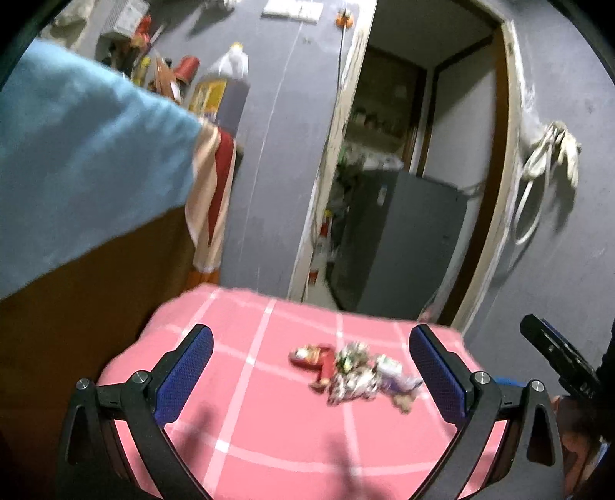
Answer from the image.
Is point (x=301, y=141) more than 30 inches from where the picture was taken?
No

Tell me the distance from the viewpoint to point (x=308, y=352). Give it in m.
0.236 meters

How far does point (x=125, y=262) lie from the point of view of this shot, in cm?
17.3 centimeters

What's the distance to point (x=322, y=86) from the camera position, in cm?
50.8 centimeters

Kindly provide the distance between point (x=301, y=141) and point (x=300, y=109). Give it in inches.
3.5 inches

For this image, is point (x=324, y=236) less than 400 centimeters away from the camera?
Yes

